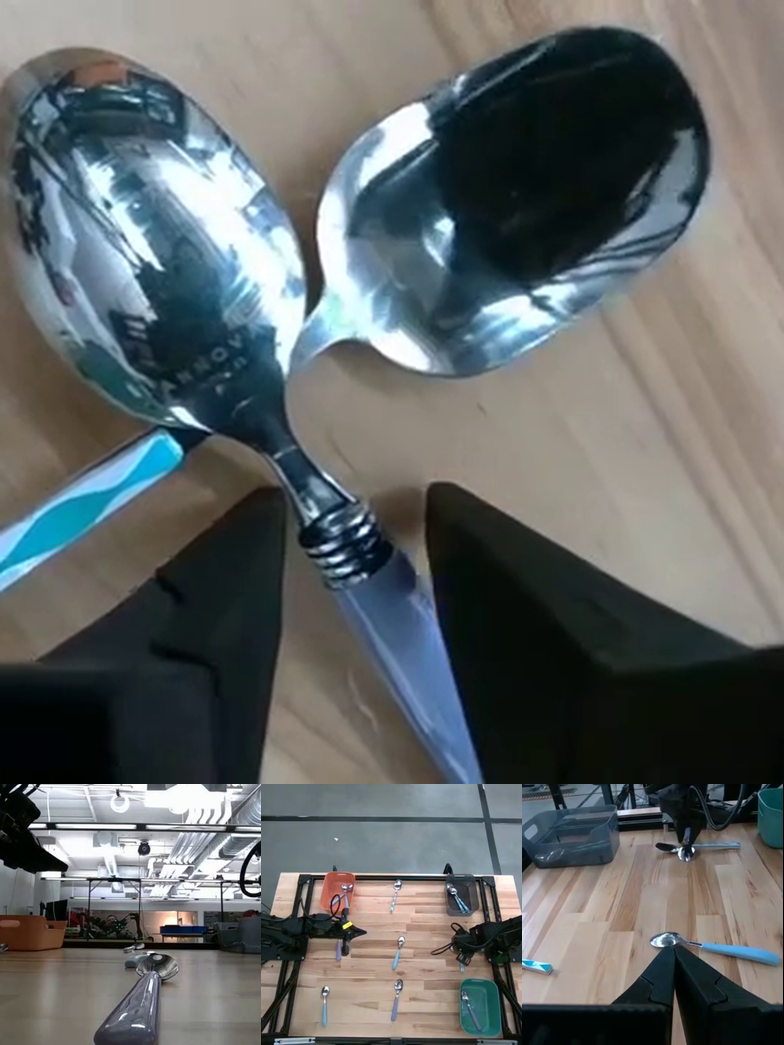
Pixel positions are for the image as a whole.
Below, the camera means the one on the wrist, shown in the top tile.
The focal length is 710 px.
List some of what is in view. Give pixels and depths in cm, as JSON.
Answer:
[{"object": "spoon", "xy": [168, 305], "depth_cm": 7.7}]

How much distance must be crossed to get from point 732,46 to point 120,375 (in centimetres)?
9.3

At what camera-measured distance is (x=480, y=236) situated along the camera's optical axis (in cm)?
8.8

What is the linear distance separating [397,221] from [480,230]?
1.0 centimetres

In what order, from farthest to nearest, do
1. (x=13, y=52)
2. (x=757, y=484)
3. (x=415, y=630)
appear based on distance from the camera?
(x=757, y=484), (x=415, y=630), (x=13, y=52)

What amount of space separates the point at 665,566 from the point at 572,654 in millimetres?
67

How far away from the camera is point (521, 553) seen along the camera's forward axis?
8.1cm

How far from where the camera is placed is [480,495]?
111 millimetres

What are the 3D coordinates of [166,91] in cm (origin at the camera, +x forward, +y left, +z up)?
(7.5, 2.5, 3.3)

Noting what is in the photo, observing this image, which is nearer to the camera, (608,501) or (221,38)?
(221,38)

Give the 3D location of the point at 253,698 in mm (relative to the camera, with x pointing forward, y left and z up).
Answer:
(75, 15, -33)

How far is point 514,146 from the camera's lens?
0.09 m

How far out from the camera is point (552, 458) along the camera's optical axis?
0.369ft

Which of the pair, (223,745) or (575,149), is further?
(575,149)

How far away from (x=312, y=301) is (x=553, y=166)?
0.03m

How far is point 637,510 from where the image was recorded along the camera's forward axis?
11.9 centimetres

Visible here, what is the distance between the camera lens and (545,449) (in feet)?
0.37

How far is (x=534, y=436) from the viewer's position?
0.363ft
